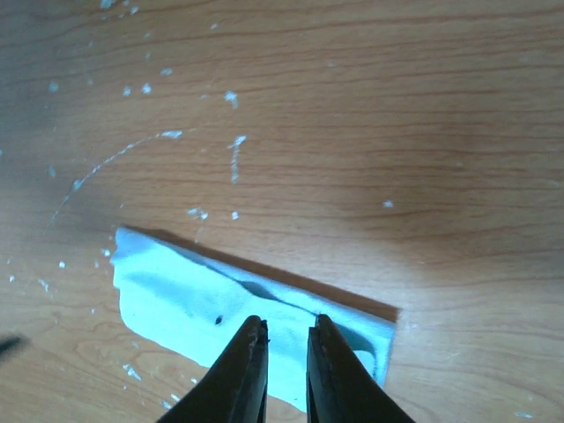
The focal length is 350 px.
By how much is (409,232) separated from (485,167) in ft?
0.105

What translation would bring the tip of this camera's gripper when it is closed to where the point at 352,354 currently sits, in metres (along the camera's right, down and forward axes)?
(0.013, -0.003, -0.026)

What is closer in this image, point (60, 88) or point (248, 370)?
point (248, 370)

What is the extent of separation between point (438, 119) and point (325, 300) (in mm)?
78

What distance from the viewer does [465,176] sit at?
0.112 metres

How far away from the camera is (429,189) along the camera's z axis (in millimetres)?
117

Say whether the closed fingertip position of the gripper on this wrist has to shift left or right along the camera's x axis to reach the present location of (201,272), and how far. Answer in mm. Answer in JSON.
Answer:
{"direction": "left", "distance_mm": 38}

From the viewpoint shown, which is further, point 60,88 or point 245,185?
point 60,88

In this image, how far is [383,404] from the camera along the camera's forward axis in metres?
0.054

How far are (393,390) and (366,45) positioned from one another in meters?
0.130

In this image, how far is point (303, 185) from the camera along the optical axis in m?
0.135

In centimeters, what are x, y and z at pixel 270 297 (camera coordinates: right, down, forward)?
(-0.5, 3.6, 14.2)

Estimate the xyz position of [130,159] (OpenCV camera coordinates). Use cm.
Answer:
(-7.4, -2.4, 16.8)

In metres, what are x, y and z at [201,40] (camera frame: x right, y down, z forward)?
(-0.033, -0.070, 0.141)

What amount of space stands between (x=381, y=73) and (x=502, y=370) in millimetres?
111

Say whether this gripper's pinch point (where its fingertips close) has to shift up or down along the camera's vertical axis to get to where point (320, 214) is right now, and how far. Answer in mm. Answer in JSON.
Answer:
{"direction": "up", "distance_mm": 31}

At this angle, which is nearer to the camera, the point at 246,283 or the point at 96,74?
the point at 246,283

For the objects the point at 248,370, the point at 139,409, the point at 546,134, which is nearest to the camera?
the point at 248,370

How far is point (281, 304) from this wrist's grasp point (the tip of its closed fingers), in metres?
0.045

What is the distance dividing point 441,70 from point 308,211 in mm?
67

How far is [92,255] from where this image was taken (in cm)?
19.3

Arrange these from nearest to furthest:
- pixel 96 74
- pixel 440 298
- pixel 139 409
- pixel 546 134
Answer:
pixel 546 134, pixel 440 298, pixel 96 74, pixel 139 409

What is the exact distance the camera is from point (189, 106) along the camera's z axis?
0.149 m

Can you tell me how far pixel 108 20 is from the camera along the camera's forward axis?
0.519ft

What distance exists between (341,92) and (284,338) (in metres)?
0.100

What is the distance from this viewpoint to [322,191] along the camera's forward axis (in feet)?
0.435

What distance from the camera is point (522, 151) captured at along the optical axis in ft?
0.344
